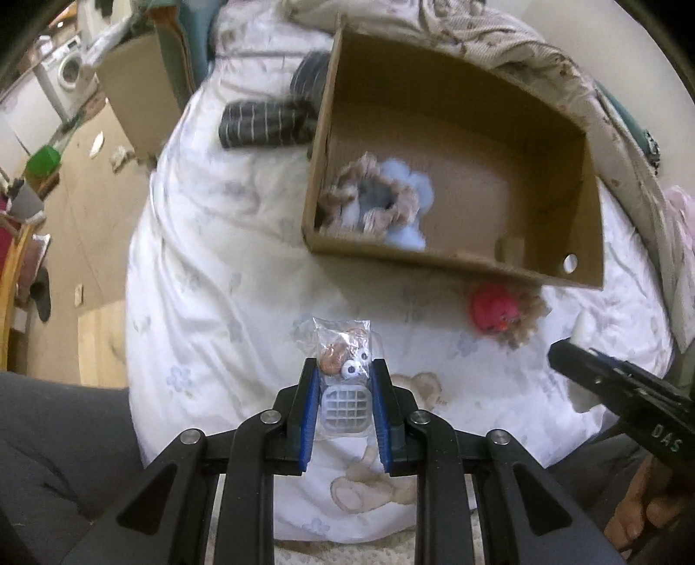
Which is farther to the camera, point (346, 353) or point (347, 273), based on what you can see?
point (347, 273)

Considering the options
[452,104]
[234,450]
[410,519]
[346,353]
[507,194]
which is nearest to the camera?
[234,450]

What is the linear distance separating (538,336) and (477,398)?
11.9 centimetres

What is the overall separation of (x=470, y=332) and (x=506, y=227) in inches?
5.85

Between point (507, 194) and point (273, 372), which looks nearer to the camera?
point (273, 372)

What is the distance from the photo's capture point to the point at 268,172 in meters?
0.27

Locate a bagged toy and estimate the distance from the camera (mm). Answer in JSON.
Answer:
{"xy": [343, 352], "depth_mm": 115}

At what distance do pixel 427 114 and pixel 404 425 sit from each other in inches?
13.39

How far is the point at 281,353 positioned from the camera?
216 millimetres

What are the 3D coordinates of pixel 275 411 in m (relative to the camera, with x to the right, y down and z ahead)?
(-0.023, 0.039, 0.082)

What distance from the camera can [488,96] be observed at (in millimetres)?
202

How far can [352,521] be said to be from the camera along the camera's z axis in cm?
17.9

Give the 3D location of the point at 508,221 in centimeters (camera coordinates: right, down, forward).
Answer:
(20.6, -9.3, 28.3)

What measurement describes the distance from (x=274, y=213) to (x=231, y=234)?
48 mm

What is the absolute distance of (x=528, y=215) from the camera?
0.29m

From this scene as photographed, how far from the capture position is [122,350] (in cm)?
47.7

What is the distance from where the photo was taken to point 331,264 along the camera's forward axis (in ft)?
0.81

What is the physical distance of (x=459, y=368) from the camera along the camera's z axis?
9.04 inches
